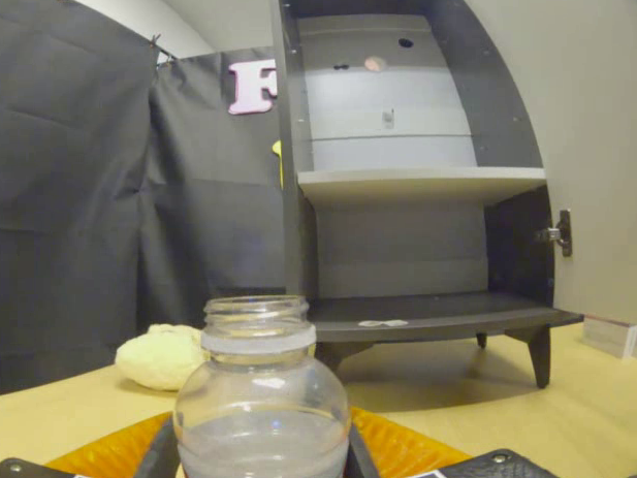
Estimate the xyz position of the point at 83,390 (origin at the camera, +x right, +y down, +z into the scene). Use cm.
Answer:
(-38.0, 29.9, 39.6)

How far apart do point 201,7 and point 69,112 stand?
2.168 meters

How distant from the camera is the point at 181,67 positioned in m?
1.240

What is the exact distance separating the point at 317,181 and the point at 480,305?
0.348 m

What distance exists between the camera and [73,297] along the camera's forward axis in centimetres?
77.8

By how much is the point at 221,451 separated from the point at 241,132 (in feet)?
4.020

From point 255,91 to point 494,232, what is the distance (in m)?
1.090

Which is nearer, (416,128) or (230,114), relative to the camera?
(416,128)

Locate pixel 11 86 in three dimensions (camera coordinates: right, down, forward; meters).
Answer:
(-0.894, -0.558, 0.570)

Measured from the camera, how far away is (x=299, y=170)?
443 mm

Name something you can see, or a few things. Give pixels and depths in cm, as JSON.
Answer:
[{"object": "wooden table", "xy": [22, 427], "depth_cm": 21.9}, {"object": "cabinet", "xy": [414, 174], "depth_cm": 39.7}, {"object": "bottle", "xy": [263, 448], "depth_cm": 8.8}]

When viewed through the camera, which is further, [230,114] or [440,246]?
[230,114]

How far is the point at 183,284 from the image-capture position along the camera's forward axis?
1.041 m

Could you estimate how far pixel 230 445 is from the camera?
8.7cm

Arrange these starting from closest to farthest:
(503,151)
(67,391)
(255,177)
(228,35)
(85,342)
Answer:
(67,391)
(503,151)
(85,342)
(255,177)
(228,35)

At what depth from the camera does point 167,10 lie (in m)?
1.926

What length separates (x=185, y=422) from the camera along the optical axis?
9.6cm

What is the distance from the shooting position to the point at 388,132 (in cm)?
69.4
